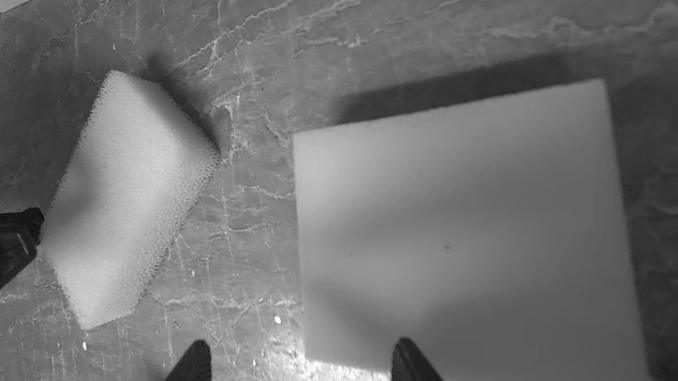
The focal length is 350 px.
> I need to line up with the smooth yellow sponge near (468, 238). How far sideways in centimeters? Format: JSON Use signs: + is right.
{"right_cm": 4.7}
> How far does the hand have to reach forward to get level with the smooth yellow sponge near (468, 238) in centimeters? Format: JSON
{"value_cm": 1.2}
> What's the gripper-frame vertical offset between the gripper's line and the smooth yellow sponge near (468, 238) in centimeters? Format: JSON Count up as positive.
{"up_cm": 2.9}
